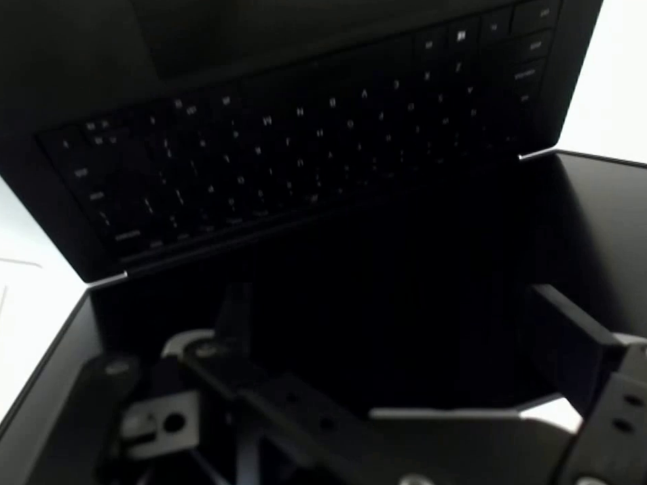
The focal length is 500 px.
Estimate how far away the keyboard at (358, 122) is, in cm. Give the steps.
Real size ≈ 28.9 cm
Edge pixels: (76, 198), (542, 74)
Apparent size = √((542 − 76)² + (198 − 74)²) = 482 px
Depth = focal length × real size / apparent size = 500 × 28.9 / 482 = 30.0 cm
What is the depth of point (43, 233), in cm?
30.9
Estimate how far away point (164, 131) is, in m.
0.269
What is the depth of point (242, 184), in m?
0.308
